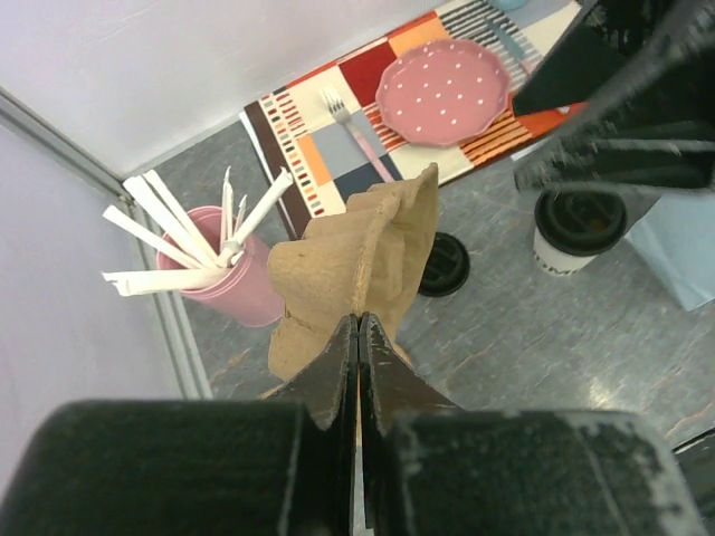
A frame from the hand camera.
Q: Between pixel (438, 352) and pixel (533, 200), what's the distance, in cm?
A: 24.0
Q: Estimate how far pixel (570, 318) lies from pixel (630, 65) in the physical scene. Give it in cm.
A: 40.7
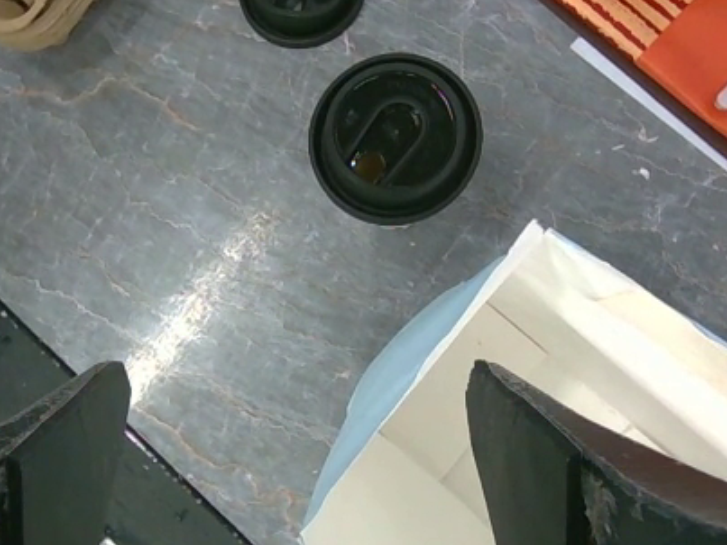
Q: Between pixel (518, 188) and pixel (166, 332), what's the distance, in cm?
A: 25.5
Q: Estimate how far pixel (230, 536) lies from pixel (515, 361) in the physical scene. Give it in cm.
A: 21.8
